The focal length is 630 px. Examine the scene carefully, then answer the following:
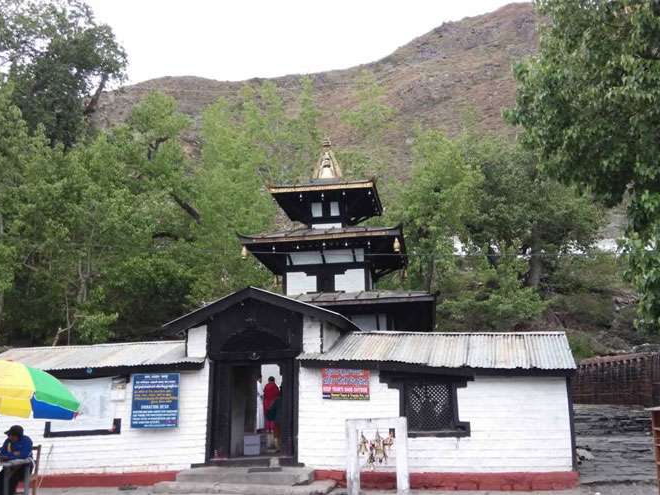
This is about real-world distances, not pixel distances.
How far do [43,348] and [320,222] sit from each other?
31.9ft

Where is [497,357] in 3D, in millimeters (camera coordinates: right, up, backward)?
(3597, -2361, -13446)

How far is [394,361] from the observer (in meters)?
13.2

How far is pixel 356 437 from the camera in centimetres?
1209

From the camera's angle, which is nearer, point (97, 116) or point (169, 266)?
point (169, 266)

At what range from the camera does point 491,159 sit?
39.6 meters

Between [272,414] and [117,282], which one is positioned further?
[117,282]

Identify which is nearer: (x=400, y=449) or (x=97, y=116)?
(x=400, y=449)

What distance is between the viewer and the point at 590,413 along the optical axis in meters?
26.0

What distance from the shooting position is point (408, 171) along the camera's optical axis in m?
77.7

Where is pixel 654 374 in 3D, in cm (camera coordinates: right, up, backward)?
(1304, -510, -2501)

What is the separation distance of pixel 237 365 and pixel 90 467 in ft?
12.8

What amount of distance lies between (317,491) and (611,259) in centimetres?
3269

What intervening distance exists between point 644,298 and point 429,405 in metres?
5.35

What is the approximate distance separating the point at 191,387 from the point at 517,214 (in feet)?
90.3

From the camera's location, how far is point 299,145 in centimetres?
4125

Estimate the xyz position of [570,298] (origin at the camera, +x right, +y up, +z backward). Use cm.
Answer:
(1579, -335, -4100)

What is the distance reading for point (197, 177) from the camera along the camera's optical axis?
121ft

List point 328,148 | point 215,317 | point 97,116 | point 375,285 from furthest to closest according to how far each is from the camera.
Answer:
point 97,116 > point 375,285 > point 328,148 > point 215,317

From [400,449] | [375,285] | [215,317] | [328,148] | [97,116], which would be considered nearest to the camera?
[400,449]

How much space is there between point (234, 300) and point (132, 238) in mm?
14580

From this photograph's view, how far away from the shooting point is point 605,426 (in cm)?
2263

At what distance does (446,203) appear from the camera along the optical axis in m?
30.9
